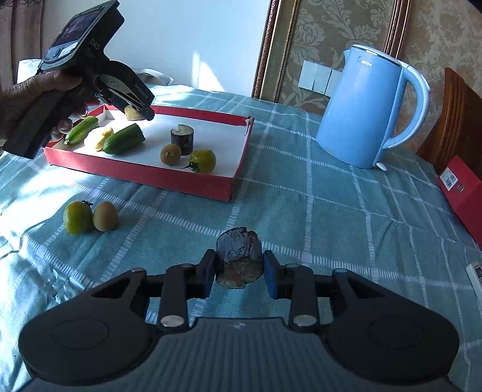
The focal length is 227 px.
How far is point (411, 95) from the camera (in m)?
0.53
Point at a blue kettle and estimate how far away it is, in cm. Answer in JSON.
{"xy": [364, 108], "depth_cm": 34.3}
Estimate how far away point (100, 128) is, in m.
0.31
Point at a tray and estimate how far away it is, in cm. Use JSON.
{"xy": [181, 184], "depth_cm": 25.7}
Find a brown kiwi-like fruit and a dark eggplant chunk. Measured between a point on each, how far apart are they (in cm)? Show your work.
Brown kiwi-like fruit: pixel (170, 154), depth ≈ 29.0 cm
Dark eggplant chunk: pixel (182, 139), depth ≈ 30.9 cm
Offset in the image plane ≈ 2.7 cm
Depth offset = 30.9 - 29.0 = 1.9 cm
Total distance = √(offset in the image plane² + depth offset²) = √(2.7² + 1.9²) = 3.3 cm
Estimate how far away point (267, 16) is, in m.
0.48
